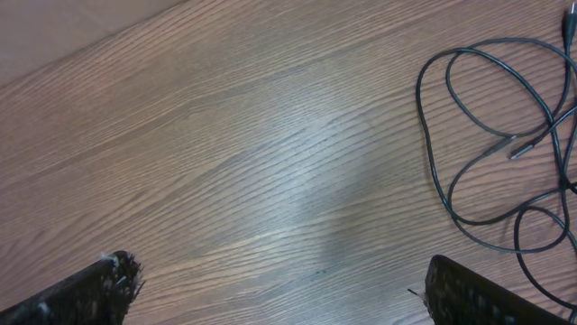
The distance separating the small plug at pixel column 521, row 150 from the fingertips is 416mm.
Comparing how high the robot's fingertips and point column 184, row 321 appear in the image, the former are higher.
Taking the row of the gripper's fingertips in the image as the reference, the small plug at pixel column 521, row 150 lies above it.
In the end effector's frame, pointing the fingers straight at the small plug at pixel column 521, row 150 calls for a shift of 303mm right and 71mm down.
